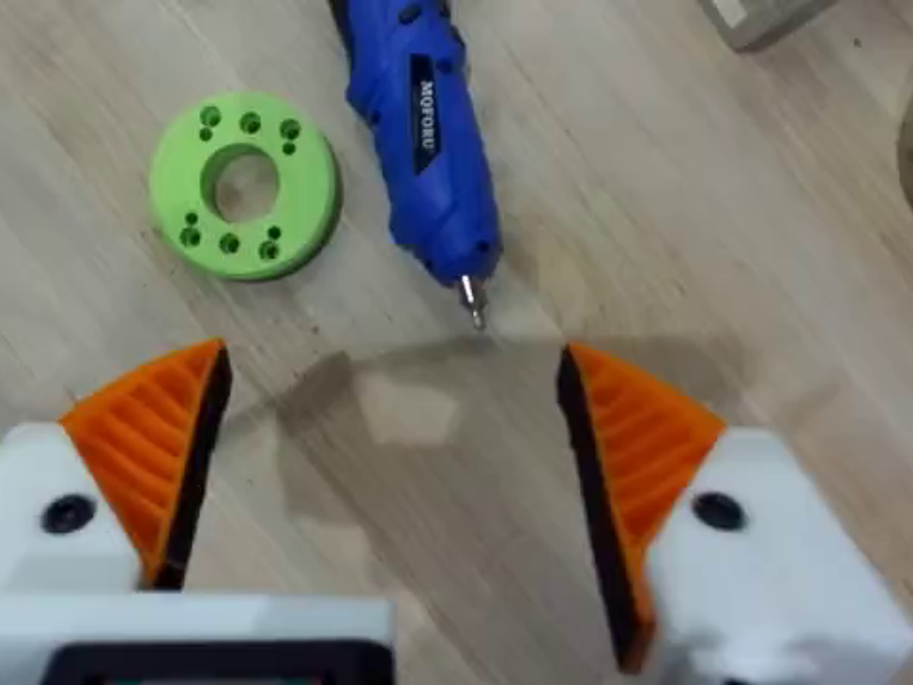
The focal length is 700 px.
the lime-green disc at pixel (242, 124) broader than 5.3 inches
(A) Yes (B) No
(B) No
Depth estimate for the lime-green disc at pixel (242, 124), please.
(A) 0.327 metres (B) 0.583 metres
(A) 0.327 metres
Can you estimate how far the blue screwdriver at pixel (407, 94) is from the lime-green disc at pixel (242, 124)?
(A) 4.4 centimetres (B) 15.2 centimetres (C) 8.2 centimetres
(C) 8.2 centimetres
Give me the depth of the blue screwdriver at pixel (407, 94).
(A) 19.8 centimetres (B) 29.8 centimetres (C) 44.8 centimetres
(B) 29.8 centimetres
